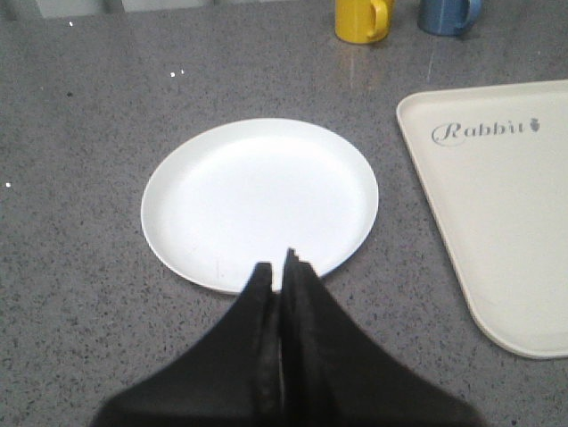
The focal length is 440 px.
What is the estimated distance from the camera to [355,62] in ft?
1.656

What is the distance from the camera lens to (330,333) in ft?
0.270

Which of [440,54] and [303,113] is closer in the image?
[303,113]

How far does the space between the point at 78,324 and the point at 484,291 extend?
10.73 inches

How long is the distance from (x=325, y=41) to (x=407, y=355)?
0.408m

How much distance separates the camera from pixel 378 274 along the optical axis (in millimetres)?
310

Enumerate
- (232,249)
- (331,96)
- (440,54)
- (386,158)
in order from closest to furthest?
(232,249)
(386,158)
(331,96)
(440,54)

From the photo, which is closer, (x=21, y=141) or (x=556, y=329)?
(x=556, y=329)

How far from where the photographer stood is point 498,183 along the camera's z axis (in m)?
0.352

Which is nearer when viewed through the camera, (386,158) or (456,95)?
(386,158)

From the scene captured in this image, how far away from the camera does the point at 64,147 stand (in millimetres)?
434

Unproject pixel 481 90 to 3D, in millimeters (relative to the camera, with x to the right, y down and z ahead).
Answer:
(193, -120, 425)

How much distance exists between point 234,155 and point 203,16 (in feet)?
1.066

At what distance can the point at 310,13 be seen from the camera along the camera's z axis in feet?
1.975

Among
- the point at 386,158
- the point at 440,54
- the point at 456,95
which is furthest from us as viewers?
the point at 440,54

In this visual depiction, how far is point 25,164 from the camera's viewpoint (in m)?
0.421

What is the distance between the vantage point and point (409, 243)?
0.326 m

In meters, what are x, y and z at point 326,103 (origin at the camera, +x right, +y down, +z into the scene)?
(0.045, -0.116, 0.454)

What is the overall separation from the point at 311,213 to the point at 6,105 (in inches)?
15.17

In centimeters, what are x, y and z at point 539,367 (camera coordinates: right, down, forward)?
(14.8, 8.9, 25.9)

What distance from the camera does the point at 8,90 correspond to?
1.701ft

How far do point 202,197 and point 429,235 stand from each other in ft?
0.607

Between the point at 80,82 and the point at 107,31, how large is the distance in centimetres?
13.5
